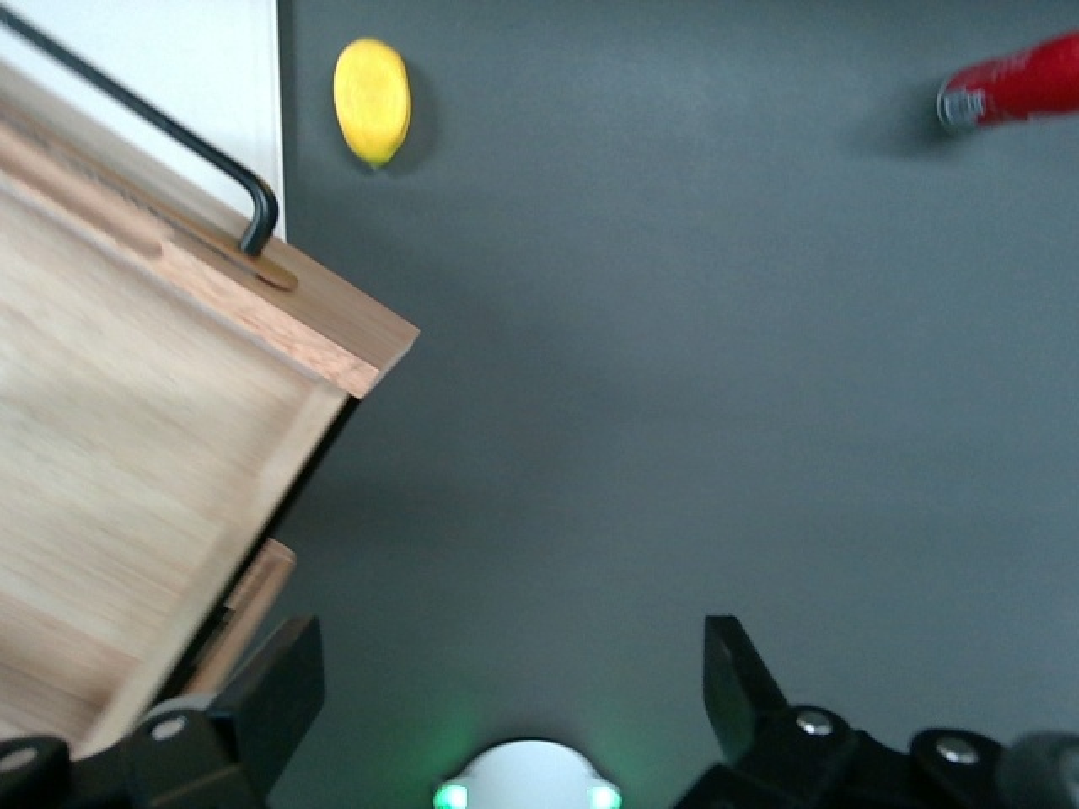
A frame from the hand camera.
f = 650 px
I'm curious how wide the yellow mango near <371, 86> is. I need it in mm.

around 55 mm

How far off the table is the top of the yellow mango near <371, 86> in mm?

around 36 mm

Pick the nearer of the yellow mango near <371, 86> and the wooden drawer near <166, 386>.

the wooden drawer

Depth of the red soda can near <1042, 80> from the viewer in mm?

around 409 mm

